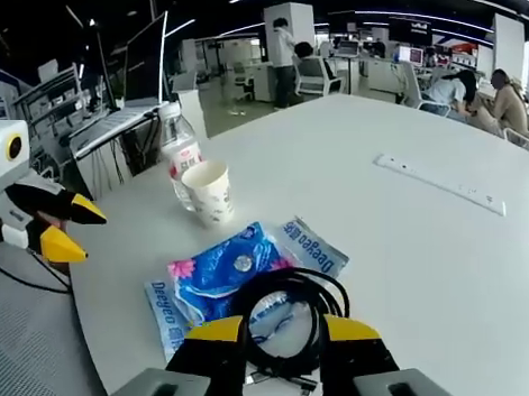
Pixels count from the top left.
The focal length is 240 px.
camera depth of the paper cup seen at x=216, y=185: 29 cm
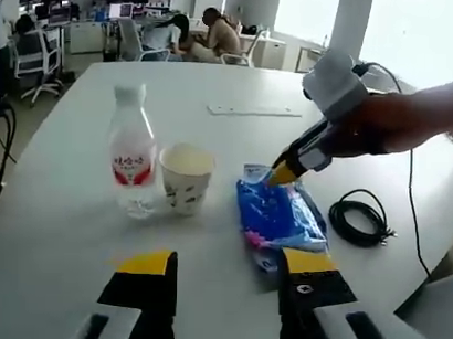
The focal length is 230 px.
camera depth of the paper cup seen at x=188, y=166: 30 cm
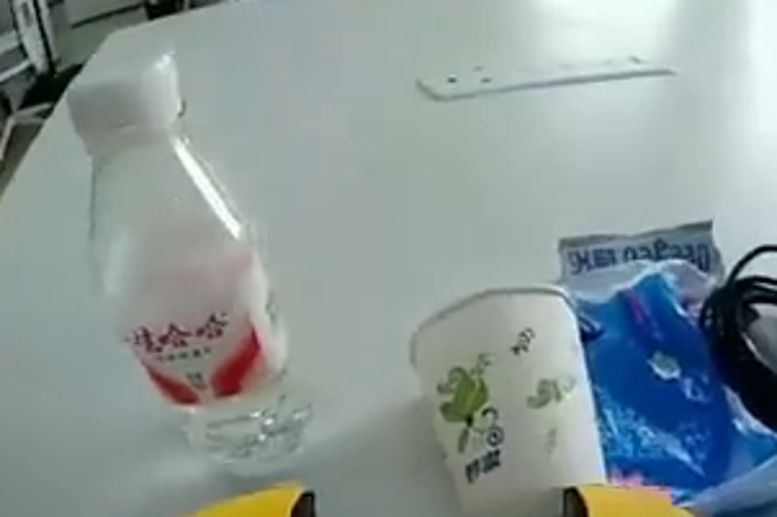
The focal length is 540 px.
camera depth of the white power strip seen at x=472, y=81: 52 cm
